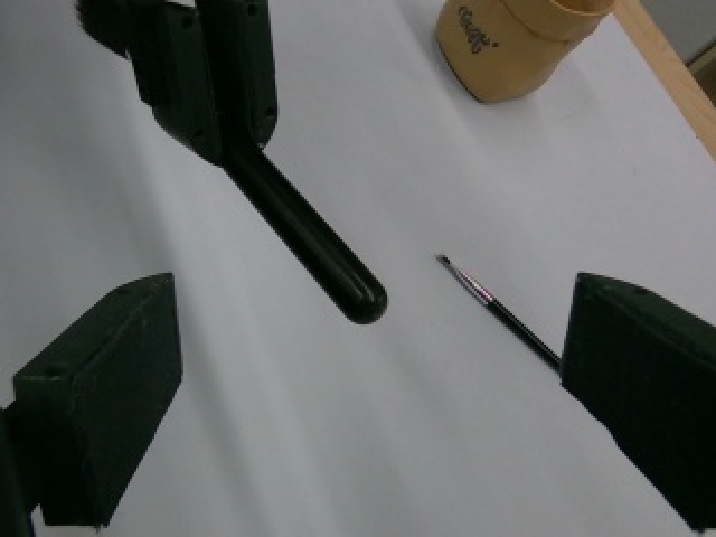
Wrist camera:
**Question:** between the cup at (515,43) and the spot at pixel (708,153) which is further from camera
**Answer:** The spot at pixel (708,153)

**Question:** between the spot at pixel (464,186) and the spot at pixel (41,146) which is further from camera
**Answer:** The spot at pixel (464,186)

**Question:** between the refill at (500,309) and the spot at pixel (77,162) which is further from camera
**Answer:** The refill at (500,309)

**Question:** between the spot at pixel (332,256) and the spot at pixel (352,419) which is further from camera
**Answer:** The spot at pixel (352,419)

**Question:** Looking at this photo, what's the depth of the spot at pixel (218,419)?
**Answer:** Approximately 7.8 in

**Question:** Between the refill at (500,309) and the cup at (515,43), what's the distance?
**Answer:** Approximately 6.3 in

